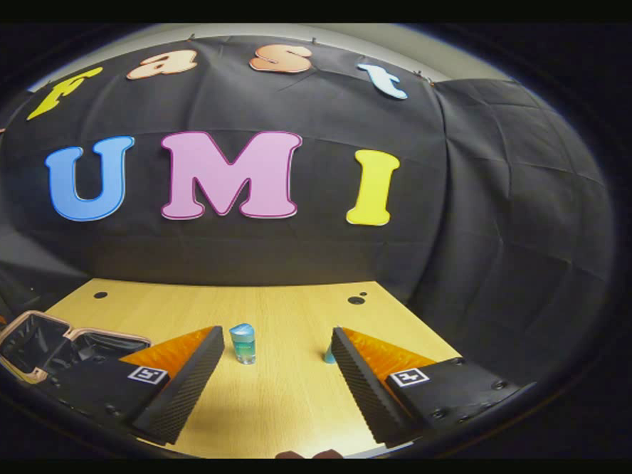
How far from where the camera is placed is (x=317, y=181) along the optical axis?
603mm

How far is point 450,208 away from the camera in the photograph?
0.77m

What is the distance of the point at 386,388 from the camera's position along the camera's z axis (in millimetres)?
66

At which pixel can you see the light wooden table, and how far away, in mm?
[275, 405], 250 mm

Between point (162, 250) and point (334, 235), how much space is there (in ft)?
1.77

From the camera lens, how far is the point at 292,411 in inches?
9.46

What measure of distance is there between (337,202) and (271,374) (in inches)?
21.54

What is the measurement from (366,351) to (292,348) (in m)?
0.39

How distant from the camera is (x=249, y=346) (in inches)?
12.95

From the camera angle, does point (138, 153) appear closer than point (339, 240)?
Yes

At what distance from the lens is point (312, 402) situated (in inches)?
10.47

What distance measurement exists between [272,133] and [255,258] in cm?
42.4

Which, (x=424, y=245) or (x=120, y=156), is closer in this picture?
(x=120, y=156)

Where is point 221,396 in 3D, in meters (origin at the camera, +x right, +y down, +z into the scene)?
(-0.150, 0.317, 0.245)

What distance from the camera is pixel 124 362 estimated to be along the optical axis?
49 millimetres

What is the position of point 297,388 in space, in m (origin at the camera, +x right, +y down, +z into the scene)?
(-0.017, 0.313, 0.301)

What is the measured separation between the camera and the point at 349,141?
0.59 meters

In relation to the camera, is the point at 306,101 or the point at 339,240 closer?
the point at 306,101
